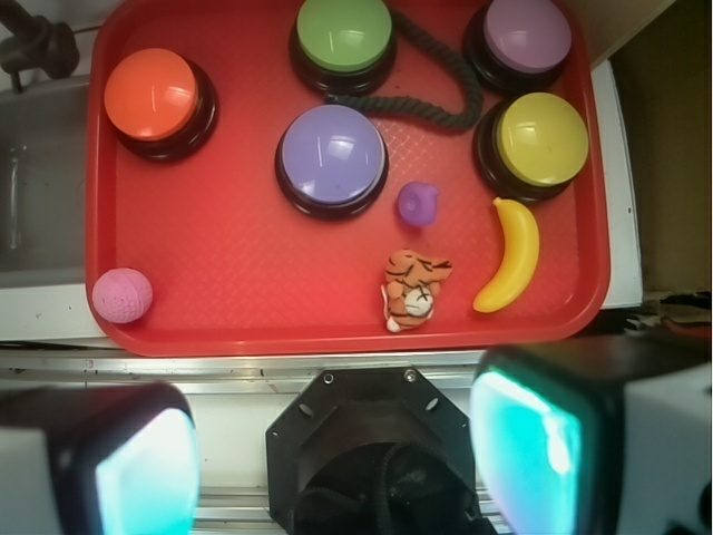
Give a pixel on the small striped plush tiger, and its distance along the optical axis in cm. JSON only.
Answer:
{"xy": [414, 288], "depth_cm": 26.4}

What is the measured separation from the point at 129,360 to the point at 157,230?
0.108 metres

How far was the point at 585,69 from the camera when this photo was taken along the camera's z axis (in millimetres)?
282

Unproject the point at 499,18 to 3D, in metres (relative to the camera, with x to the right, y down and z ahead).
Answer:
(0.122, -0.193, 0.263)

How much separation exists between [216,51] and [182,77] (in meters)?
0.055

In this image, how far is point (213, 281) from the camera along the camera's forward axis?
290 mm

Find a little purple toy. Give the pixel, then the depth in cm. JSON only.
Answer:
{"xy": [419, 204], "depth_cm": 26.4}

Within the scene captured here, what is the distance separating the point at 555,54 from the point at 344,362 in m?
0.286

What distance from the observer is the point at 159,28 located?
300mm

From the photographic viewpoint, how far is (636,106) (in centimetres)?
29.9

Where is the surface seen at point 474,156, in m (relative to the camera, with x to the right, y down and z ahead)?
(0.108, -0.093, 0.290)

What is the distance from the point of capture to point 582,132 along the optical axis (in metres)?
0.263

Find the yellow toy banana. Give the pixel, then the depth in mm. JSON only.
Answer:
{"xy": [510, 255], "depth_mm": 275}

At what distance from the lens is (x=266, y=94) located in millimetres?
297

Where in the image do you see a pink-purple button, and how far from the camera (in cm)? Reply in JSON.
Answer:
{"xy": [526, 39], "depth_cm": 26.3}

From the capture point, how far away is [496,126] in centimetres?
26.9

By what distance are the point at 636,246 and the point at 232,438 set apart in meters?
0.378

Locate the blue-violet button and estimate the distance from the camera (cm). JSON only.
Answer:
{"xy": [331, 155], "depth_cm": 25.7}

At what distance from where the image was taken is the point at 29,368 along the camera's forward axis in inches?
11.63

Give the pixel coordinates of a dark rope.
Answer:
[455,62]
